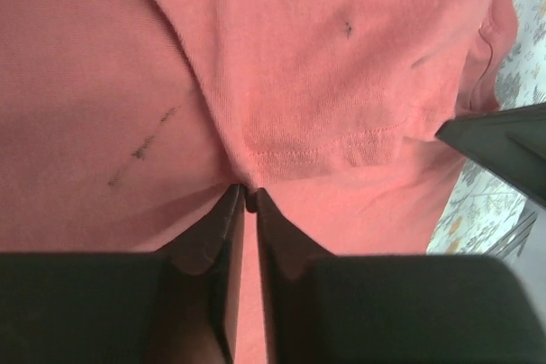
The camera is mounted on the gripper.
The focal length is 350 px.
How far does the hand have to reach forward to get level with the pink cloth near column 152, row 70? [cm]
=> 1.1
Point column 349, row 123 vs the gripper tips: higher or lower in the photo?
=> higher
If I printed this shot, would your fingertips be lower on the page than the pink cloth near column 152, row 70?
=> yes
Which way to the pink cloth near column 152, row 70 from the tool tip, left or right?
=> left
